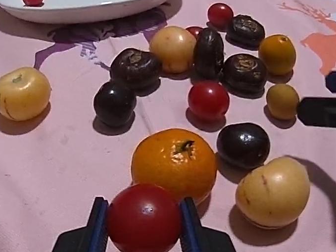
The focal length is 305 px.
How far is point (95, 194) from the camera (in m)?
0.173
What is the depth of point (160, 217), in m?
0.108
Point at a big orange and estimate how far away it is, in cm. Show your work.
Location: (174, 163)
Edges: (135, 147), (215, 177)
Apparent size = √((215 − 135)² + (177 − 147)²) = 85 px
True size ≈ 4.4 cm
Distance from the camera = focal length × true size / apparent size = 305 × 4.4 / 85 = 15.8 cm
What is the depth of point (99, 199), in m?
0.116
